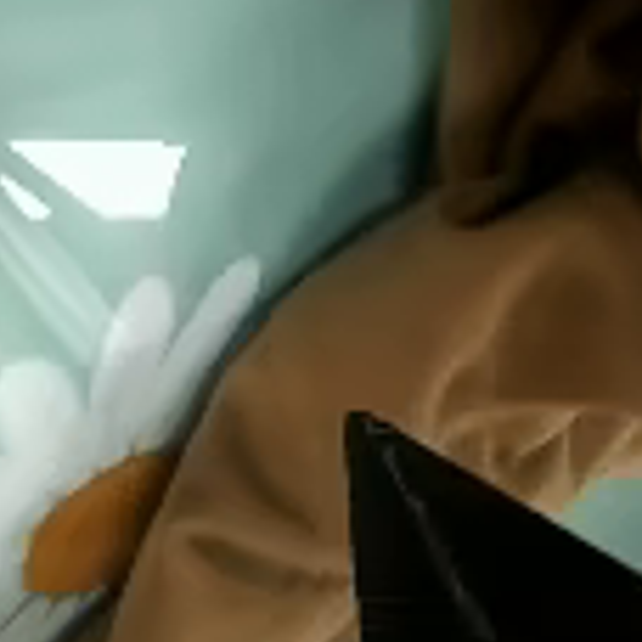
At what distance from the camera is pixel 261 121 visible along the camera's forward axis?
0.678ft

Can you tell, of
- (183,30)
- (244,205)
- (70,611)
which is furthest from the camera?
(70,611)

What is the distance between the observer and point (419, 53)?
22.2cm

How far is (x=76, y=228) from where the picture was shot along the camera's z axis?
0.636 ft

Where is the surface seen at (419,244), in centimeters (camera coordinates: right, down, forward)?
(1.7, -1.3, 23.5)

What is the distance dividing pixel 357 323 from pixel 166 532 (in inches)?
2.03

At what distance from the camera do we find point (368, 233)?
0.246 meters

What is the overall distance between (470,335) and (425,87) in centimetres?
4.3

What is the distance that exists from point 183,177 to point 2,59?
0.044 metres

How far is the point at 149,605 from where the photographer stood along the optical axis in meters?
0.243

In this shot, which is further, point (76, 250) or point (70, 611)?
point (70, 611)

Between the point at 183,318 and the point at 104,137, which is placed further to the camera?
the point at 183,318

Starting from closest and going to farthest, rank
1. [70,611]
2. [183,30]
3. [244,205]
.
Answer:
[183,30] < [244,205] < [70,611]

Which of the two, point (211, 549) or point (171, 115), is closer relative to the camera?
point (171, 115)

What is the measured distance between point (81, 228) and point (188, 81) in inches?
1.05

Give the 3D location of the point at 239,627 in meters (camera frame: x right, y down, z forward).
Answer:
(-0.014, 0.054, 0.242)

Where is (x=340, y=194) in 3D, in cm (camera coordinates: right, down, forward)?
(0.3, -2.2, 23.4)

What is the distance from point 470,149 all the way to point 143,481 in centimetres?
8.5

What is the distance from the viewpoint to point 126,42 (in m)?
0.176

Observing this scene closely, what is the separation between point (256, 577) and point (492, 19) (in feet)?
0.340

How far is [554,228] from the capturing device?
240mm

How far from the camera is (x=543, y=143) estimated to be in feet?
0.794

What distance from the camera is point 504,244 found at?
235 millimetres
